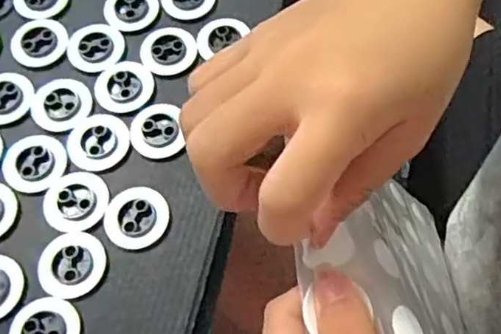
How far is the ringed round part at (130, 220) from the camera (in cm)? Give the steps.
Opposite edges: (103, 218), (170, 218)
Physical size ≈ 3.0 cm
Size in the image = 170 − 103 = 67 px
Focal length ≈ 590 px
Distance from the camera = focal length × physical size ÷ size in the image = 590 × 3.0 ÷ 67 = 26.4 cm
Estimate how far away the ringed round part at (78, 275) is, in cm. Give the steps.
Opposite edges: (37, 265), (106, 265)
Physical size ≈ 3.0 cm
Size in the image = 106 − 37 = 69 px
Distance from the camera = focal length × physical size ÷ size in the image = 590 × 3.0 ÷ 69 = 25.7 cm
